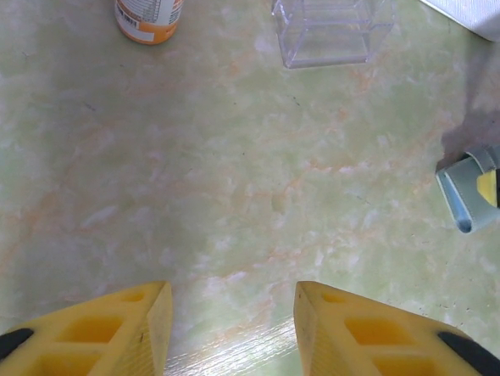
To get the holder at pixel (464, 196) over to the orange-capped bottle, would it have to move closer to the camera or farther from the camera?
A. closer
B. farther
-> A
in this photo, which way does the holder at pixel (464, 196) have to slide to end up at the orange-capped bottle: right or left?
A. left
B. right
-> A
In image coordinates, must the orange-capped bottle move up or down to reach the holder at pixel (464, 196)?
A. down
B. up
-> A
